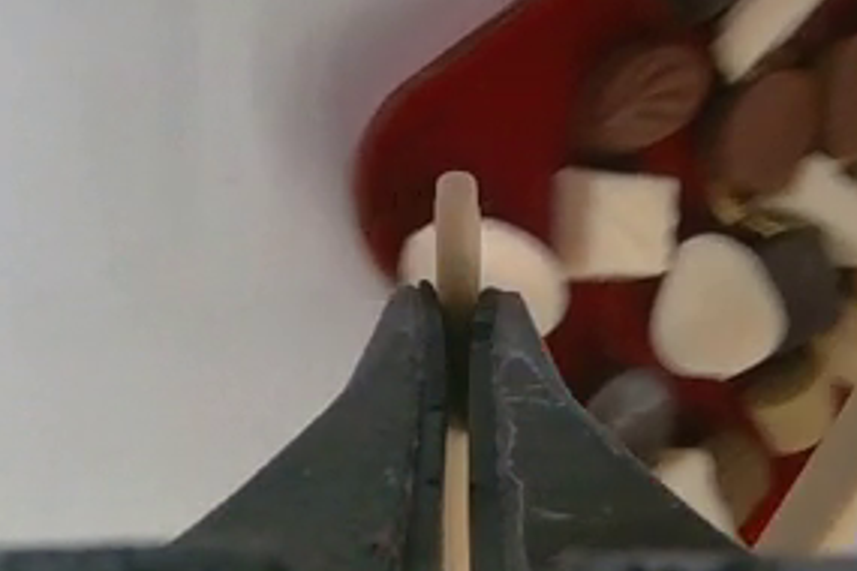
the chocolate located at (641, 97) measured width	3.3 centimetres
